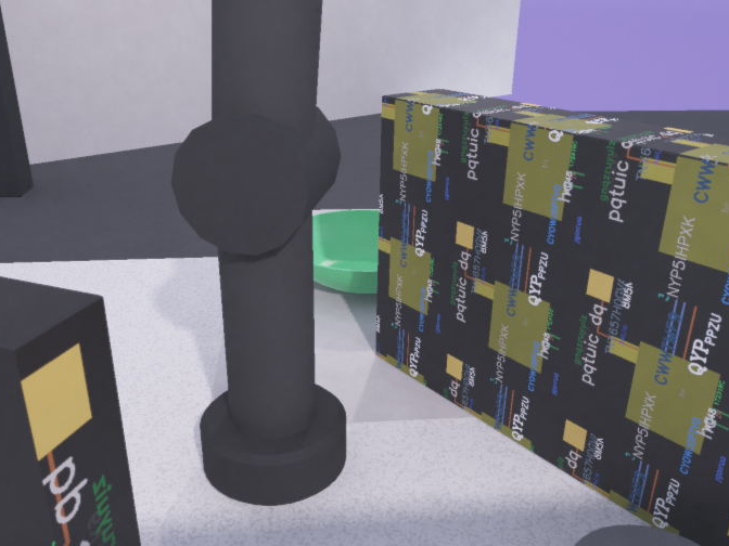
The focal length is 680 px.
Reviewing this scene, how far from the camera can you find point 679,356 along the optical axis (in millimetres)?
333

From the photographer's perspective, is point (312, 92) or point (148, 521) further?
point (148, 521)

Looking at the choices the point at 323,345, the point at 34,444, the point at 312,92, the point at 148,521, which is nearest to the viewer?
the point at 34,444

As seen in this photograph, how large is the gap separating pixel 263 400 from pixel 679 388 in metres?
0.21

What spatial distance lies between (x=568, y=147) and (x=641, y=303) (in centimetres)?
8.7

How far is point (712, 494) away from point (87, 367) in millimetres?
297

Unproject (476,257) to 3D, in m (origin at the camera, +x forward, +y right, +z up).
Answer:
(0.421, 0.069, 0.010)

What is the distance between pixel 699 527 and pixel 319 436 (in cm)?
20.0

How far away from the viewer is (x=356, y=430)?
44.4 centimetres

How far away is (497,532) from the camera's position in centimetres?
36.5

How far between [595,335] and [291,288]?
0.16 meters

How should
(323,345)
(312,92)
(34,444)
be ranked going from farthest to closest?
(323,345) → (312,92) → (34,444)

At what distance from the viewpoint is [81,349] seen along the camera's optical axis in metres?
0.21

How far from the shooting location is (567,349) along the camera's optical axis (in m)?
0.38

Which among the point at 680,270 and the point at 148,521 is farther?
the point at 148,521

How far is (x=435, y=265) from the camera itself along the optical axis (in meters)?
0.45

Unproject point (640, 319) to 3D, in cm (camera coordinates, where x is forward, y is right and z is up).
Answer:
(34.4, 13.8, -2.3)

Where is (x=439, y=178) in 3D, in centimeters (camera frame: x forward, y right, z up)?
(42.9, 4.7, 6.0)

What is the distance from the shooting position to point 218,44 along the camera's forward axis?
0.30m

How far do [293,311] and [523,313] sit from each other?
5.50 inches

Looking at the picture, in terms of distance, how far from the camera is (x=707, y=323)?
31.8 cm

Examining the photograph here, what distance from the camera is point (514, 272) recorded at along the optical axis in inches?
15.77
